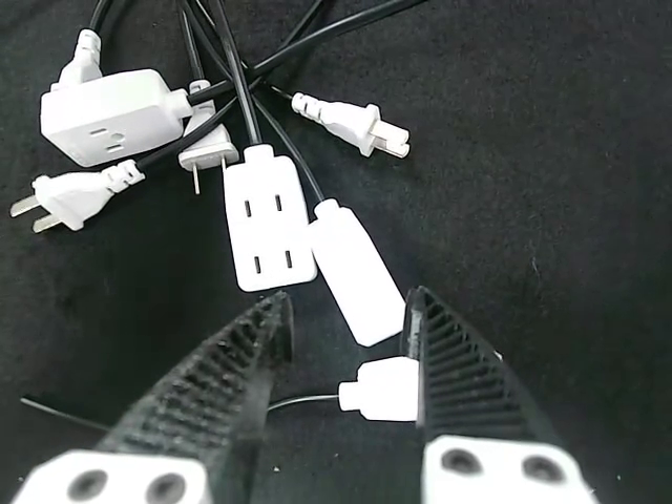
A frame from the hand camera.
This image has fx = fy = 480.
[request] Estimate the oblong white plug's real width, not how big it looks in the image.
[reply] Just about 0.021m.
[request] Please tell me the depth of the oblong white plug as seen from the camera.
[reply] About 0.164m from the camera.
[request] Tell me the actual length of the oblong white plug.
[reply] Roughly 0.055m at its longest.
